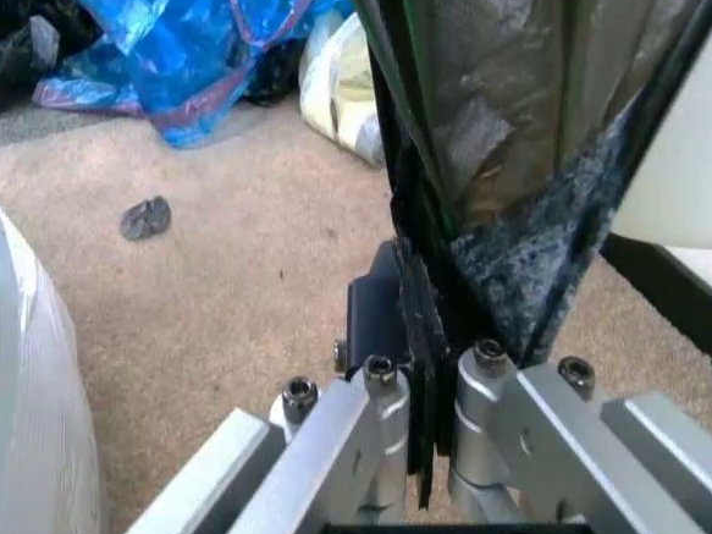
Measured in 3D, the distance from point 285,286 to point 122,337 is 7.1 inches.
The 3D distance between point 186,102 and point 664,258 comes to 27.6 inches.
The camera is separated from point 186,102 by 25.8 inches.
